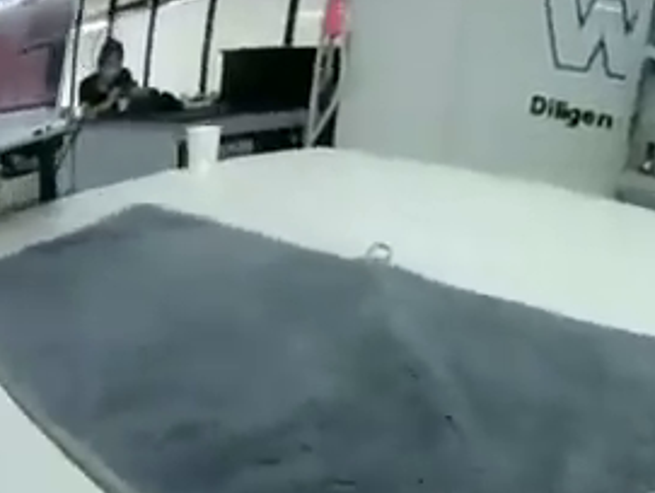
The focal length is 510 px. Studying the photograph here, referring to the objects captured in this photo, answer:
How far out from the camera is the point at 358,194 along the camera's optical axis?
2.689ft

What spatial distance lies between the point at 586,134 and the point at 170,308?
256.4cm

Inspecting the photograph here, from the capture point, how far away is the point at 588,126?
239.1 cm

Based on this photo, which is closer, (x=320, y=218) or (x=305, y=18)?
(x=320, y=218)

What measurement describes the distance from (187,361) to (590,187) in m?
2.604

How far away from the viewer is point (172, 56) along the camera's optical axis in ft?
15.880

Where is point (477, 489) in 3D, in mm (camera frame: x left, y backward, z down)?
(-64, -206, 110)

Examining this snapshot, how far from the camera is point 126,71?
316.0cm

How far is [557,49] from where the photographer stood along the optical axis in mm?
2405

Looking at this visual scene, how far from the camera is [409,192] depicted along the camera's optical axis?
870 millimetres

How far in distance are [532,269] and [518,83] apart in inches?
93.50

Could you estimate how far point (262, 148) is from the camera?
2896 millimetres

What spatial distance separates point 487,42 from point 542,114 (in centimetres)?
52.2

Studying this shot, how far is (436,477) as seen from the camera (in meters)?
0.216

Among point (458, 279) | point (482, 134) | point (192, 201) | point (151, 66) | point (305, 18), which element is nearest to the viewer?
point (458, 279)

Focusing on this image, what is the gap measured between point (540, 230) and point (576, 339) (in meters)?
0.352

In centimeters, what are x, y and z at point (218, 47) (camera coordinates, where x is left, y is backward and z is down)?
(111.5, -445.5, -182.6)

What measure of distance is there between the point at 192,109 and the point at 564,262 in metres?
2.644

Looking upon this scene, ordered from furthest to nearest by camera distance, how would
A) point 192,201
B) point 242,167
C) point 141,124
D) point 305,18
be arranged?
point 305,18 > point 141,124 > point 242,167 > point 192,201

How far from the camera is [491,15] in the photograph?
2.544m

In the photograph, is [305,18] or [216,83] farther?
[216,83]

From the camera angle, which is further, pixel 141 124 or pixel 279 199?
pixel 141 124

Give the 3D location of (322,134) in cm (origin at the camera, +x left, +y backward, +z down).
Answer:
(5.5, -309.1, -67.9)
